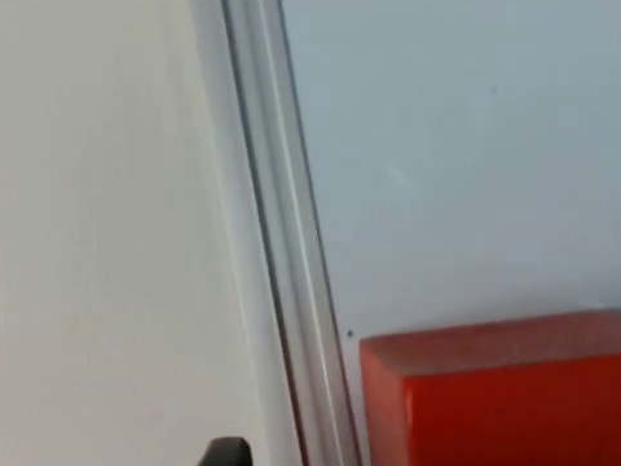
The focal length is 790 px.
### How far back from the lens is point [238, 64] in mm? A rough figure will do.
It's roughly 157 mm from the lens.

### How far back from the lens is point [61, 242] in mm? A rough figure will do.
It's roughly 155 mm from the lens.

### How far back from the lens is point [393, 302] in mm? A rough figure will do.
It's roughly 157 mm from the lens.

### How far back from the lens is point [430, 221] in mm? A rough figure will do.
It's roughly 158 mm from the lens.

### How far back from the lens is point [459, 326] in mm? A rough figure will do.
It's roughly 158 mm from the lens.

